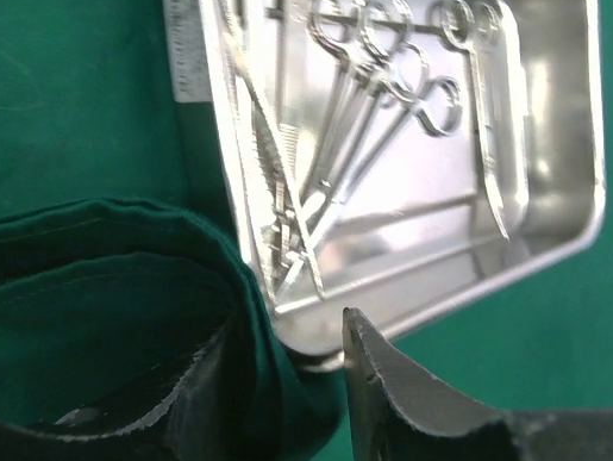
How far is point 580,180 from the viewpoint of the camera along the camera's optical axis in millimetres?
268

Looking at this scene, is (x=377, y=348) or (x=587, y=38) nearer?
(x=377, y=348)

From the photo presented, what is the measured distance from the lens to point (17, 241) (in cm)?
13.0

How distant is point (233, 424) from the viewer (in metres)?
0.12

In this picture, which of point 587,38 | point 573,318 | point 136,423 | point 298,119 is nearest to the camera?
point 136,423

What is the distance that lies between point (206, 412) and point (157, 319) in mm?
67

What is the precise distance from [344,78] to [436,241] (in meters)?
0.10

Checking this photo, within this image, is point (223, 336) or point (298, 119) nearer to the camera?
point (223, 336)

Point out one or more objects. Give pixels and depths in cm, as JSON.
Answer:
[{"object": "cloth", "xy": [277, 390], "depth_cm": 12.7}, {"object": "tray", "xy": [590, 174], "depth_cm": 26.4}]

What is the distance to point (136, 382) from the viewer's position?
8.9 cm

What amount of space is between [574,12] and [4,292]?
0.30 m

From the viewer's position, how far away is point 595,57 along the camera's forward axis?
258 mm

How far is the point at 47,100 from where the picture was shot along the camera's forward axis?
13.8cm

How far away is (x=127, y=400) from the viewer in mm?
79

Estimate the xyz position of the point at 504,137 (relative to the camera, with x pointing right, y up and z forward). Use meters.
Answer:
(0.118, 0.055, 0.274)

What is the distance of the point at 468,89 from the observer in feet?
0.84

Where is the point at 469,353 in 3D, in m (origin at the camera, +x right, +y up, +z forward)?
(0.096, -0.072, 0.267)

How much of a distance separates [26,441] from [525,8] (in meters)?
0.31
